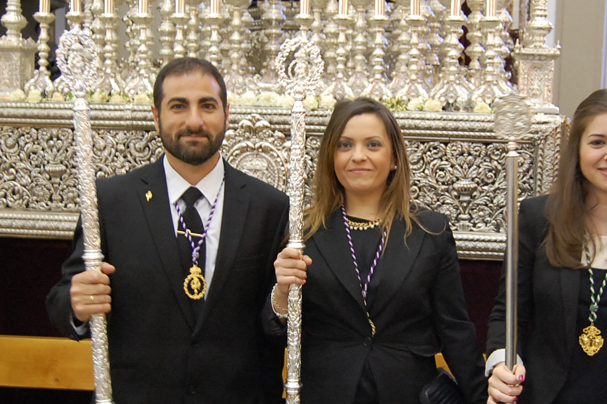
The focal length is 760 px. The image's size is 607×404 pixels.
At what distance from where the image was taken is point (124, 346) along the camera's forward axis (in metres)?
2.15

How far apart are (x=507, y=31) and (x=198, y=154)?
3396mm

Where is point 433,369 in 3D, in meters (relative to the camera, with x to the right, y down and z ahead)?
(0.38, 0.50, 2.22)

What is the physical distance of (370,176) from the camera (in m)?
2.18

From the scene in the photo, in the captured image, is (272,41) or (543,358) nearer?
(543,358)

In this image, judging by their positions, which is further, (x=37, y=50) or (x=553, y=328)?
(x=37, y=50)

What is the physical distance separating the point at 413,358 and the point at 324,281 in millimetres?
334

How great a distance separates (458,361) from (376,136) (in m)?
0.69

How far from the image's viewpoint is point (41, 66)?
366cm

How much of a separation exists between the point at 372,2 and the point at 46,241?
1.82 metres

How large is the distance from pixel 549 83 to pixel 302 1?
3.66 feet

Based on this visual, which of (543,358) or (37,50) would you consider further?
(37,50)

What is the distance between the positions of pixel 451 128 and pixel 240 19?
109 cm

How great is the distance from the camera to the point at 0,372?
329 cm

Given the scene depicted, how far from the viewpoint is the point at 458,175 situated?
3189mm

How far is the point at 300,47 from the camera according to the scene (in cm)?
237

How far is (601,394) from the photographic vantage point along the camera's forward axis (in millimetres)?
2042

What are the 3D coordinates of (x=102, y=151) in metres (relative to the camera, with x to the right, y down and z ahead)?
(-0.88, -0.22, 3.44)

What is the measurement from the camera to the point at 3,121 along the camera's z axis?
3528 millimetres

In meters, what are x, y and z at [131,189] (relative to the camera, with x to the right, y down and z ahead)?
(-0.49, -0.03, 2.21)

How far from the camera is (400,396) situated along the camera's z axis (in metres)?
2.09
